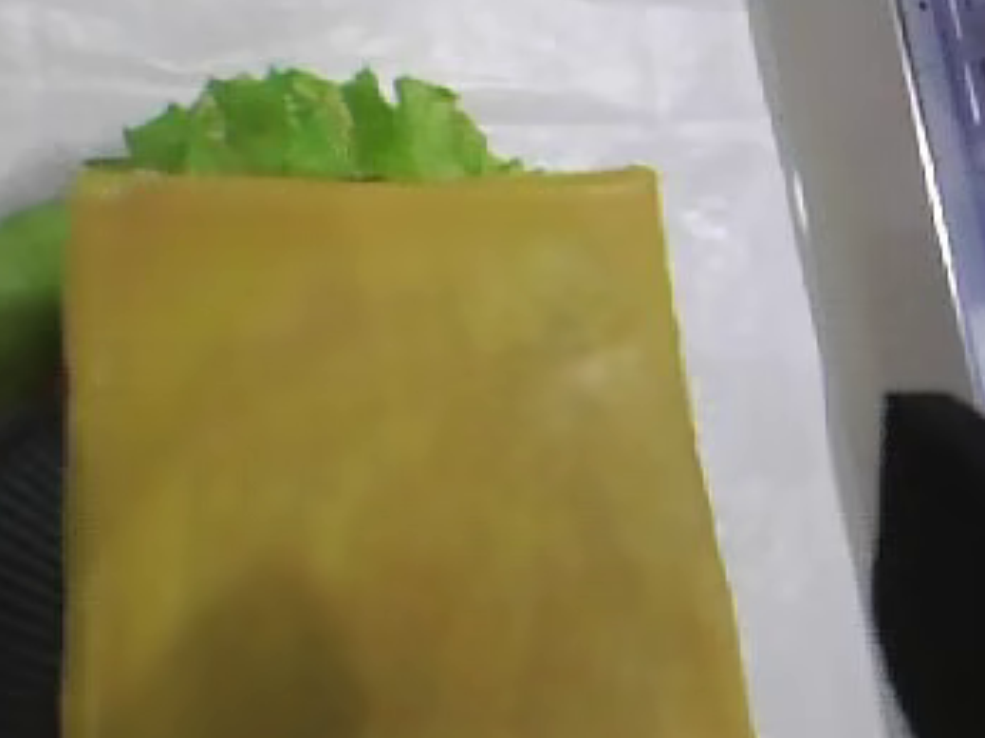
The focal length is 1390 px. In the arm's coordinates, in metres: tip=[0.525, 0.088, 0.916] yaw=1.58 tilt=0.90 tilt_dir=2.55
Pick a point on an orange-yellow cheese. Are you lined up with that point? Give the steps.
Orange-yellow cheese: at (380, 522)
Spot straight below the gripper: (286, 527)
Offset right in the picture ≈ 0.011 m
Offset up in the picture ≈ 0.001 m
Picture right, in the arm's axes = (cos(yaw), sin(yaw)) = (cos(1.58), sin(1.58)) = (-0.009, 1.000)
Picture up, in the arm's axes = (-sin(yaw), cos(yaw)) = (-1.000, -0.009)
Move = offset right × picture right + offset up × picture up = 0.011 × (-0.009, 1.000) + 0.001 × (-1.000, -0.009) = (-0.001, 0.011) m
Goal = tip + move = (0.525, 0.088) + (-0.001, 0.011) = (0.524, 0.099) m
Length of the move = √((-0.001)² + 0.011²) = 0.011 m
Lined up (within 0.02 m)? 0.011 < 0.02, so yes
